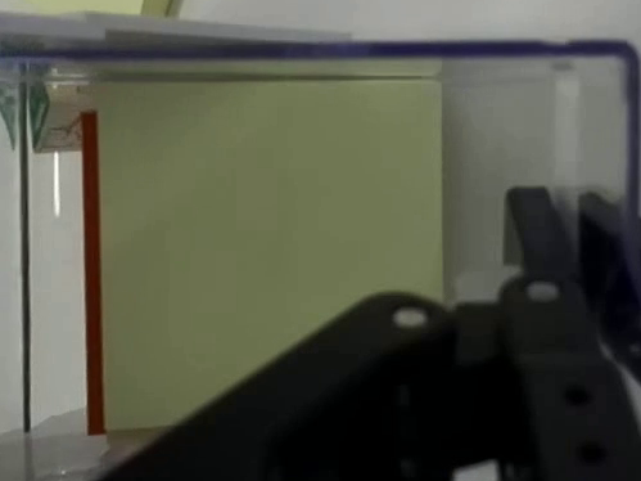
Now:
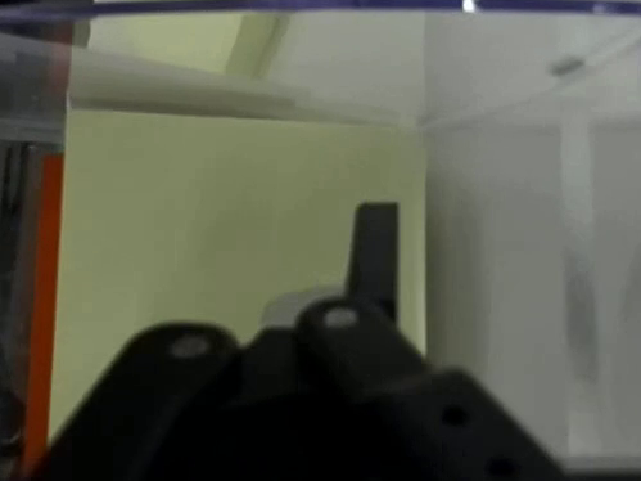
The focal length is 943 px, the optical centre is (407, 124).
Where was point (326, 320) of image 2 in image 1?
on the gripper
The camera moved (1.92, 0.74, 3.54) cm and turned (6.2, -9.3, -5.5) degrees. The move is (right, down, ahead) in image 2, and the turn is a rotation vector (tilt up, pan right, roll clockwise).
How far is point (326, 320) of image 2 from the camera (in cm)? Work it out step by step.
Match in image 1: it moves with the camera, so can't triangulate
Estimated depth: about 12.2 cm
